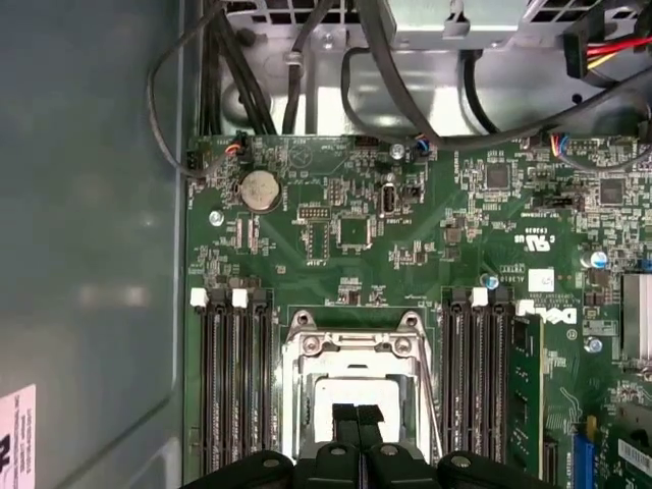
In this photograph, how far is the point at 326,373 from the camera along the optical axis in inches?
8.02

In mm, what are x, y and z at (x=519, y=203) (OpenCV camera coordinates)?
(100, -24, 207)

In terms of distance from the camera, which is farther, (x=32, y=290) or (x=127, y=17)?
(x=127, y=17)

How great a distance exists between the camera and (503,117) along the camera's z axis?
0.221 metres

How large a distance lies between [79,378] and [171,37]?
6.34 inches

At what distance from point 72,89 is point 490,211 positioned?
0.187m

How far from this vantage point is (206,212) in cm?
21.3

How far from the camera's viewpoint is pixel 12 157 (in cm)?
10.3

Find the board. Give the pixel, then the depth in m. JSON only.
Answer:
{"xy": [408, 246], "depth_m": 0.209}

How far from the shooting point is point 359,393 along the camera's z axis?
0.656 feet

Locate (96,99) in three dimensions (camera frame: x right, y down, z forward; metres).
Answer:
(-0.080, -0.053, 0.139)

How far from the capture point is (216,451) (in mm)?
208

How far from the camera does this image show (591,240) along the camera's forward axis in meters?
0.205

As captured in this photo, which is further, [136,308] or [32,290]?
[136,308]

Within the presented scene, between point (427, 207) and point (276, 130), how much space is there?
0.093 m

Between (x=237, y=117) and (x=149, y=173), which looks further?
(x=237, y=117)

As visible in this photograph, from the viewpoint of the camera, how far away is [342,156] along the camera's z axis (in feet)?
0.692

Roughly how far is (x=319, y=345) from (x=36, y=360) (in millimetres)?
121
